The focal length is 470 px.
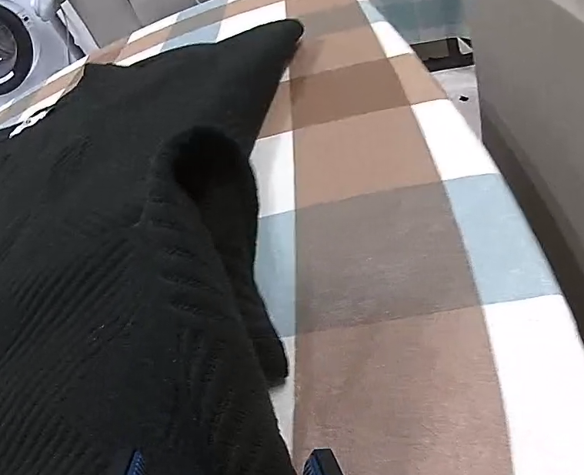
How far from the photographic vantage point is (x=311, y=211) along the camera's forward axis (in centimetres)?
21.2

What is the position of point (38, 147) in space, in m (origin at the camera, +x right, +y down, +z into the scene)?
(-0.220, -0.092, 0.379)

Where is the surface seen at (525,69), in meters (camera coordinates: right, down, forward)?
(0.153, -0.117, 0.270)

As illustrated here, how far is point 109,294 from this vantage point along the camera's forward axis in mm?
189

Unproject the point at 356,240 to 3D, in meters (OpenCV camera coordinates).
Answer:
(0.026, 0.001, 0.191)

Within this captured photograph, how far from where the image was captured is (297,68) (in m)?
0.323

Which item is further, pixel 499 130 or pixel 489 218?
pixel 499 130

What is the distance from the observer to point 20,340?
18.5 centimetres

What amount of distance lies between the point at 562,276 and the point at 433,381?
0.671 ft

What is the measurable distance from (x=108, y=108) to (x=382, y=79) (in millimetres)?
217

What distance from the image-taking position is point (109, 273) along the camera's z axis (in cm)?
19.5

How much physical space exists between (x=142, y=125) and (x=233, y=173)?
0.460 feet

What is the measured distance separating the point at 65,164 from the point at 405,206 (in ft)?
0.821

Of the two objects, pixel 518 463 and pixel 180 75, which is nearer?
pixel 518 463

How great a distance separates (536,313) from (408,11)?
1.137 meters

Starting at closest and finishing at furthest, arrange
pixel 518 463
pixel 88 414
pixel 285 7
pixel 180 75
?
pixel 518 463 → pixel 88 414 → pixel 180 75 → pixel 285 7

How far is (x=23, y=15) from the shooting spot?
199.2cm

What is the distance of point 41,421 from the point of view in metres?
0.155

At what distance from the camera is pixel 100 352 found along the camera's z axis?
171 millimetres

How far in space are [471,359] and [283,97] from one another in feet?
0.694

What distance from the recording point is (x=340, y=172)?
0.739ft

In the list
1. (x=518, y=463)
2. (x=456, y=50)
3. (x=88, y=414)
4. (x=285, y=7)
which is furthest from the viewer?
(x=456, y=50)

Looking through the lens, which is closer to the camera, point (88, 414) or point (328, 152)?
point (88, 414)
